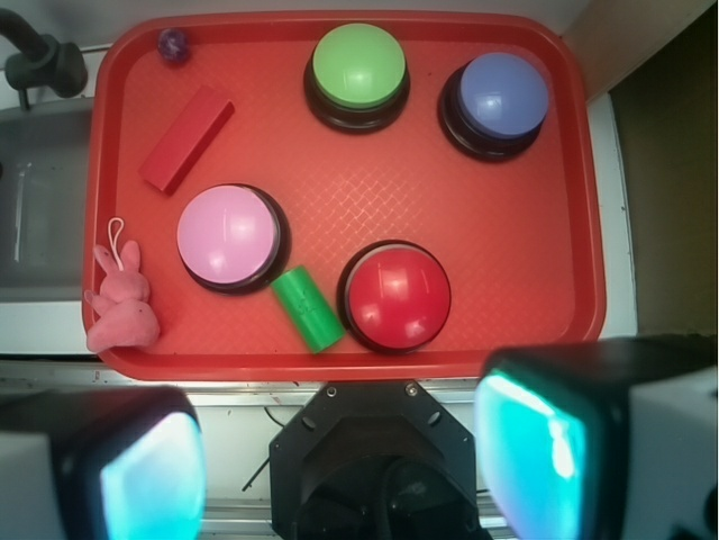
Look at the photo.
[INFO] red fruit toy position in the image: Not visible.
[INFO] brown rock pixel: Not found.
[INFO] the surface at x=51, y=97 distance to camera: 306 millimeters.
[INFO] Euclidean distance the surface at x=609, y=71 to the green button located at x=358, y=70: 208 millimeters.
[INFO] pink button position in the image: x=229, y=236
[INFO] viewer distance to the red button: 260 millimeters.
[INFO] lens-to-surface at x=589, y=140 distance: 301 millimeters.
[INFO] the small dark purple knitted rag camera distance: Not in this picture.
